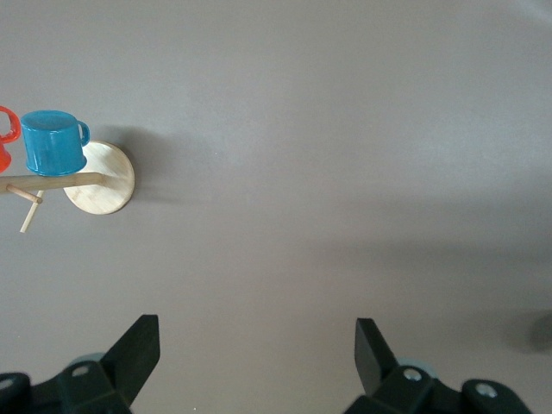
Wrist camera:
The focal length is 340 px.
nearer the camera? the spot at pixel (34, 322) or the spot at pixel (399, 34)
Reply in plain English.

Of the two, the spot at pixel (34, 322) and the spot at pixel (399, 34), the one nearest the camera is the spot at pixel (399, 34).

Please verify whether the lens is less than 0.3 m from the spot at pixel (323, 302). Reply YES or NO.

NO

Work out how far the spot at pixel (278, 396) is from the camera's viewpoint. Reply in plain English.

Looking through the camera, the spot at pixel (278, 396) is about 0.638 m away.

Is the spot at pixel (199, 360) less than 1 m out from the lens? Reply YES or NO.

YES

Range to the spot at pixel (534, 132)? Reply in plain English.

The spot at pixel (534, 132) has a depth from the camera of 0.555 m.

What depth does the camera see the spot at pixel (348, 374) at? Reply in plain English.

The spot at pixel (348, 374) sits 0.626 m from the camera.

need distance the spot at pixel (278, 396) to the spot at pixel (323, 302)
Reply in plain English.

The vector from the spot at pixel (278, 396) to the spot at pixel (323, 302) has a length of 0.209 m.

